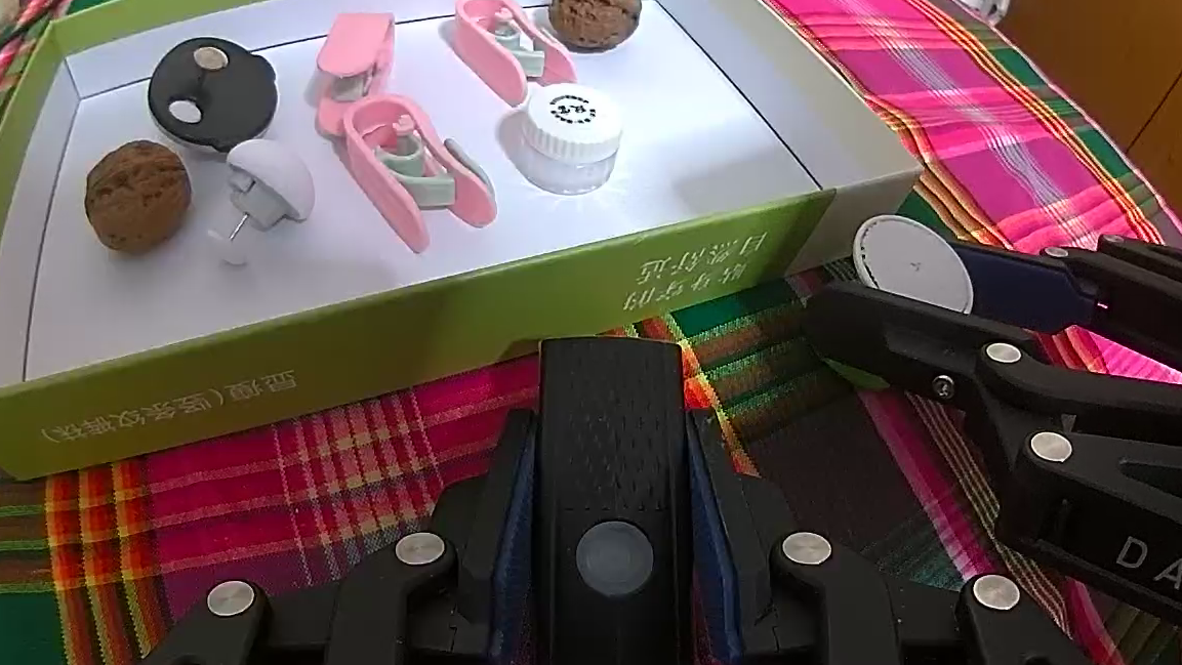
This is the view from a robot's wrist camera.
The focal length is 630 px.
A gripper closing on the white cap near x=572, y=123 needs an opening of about twenty-seven millimetres.
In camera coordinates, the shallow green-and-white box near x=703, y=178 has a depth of one hundred eighty-seven millimetres.
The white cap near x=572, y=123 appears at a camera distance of one hundred sixty-two millimetres.
